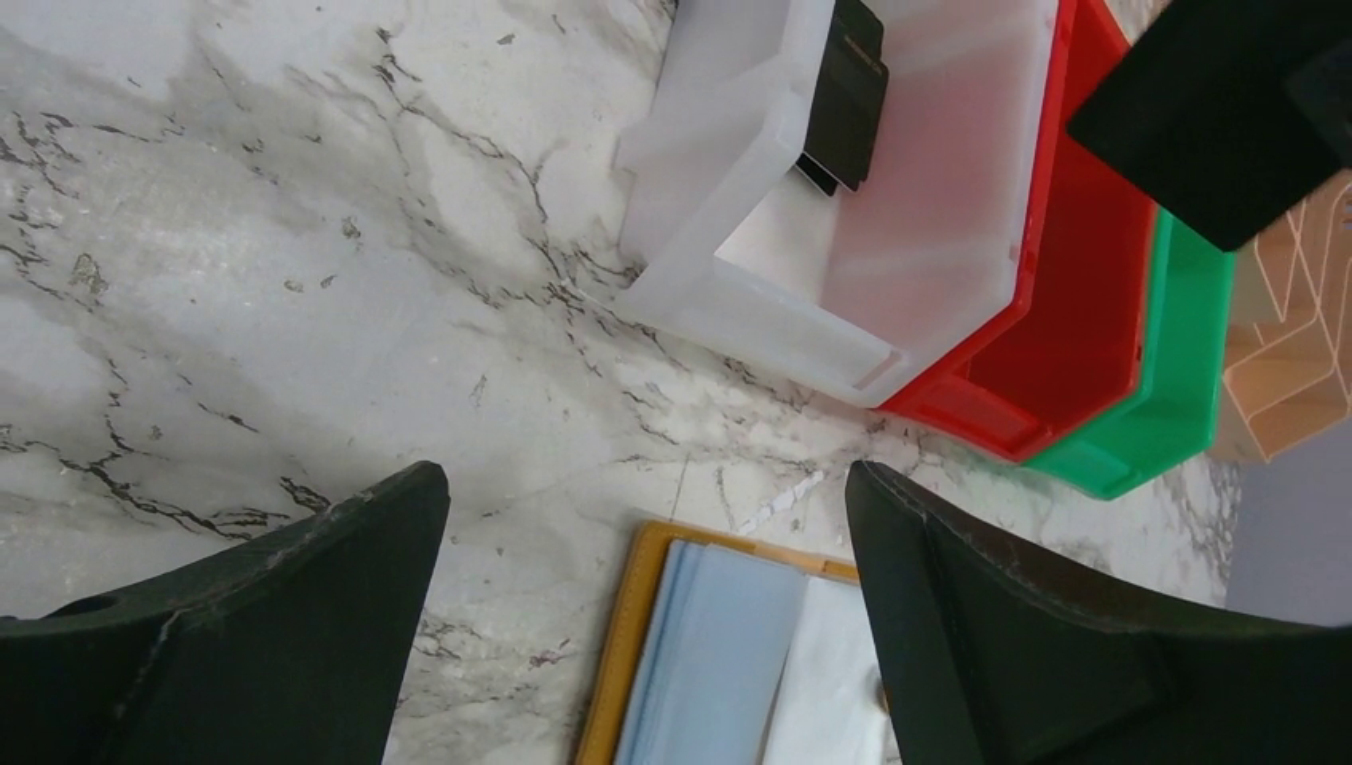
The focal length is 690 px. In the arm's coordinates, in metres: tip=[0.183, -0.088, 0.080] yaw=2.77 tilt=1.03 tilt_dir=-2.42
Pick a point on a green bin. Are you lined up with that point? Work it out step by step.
Green bin: at (1156, 429)
Where the gripper would land if lowered straight down: (504, 452)
Gap right in the picture ≈ 0.373 m
Gap up in the picture ≈ -0.004 m
Picture right, in the arm's axes = (cos(yaw), sin(yaw)) = (cos(2.77), sin(2.77)) = (-0.932, 0.363)
Picture up, in the arm's axes = (-sin(yaw), cos(yaw)) = (-0.363, -0.932)
Move = gap right × picture right + gap up × picture up = 0.373 × (-0.932, 0.363) + (-0.004) × (-0.363, -0.932) = (-0.346, 0.139) m
Target = tip + move = (0.183, -0.088) + (-0.346, 0.139) = (-0.163, 0.051) m
Length of the move = √((-0.346)² + 0.139²) = 0.373 m
Lined up (within 0.02 m)? 0.373 ≥ 0.02, so no
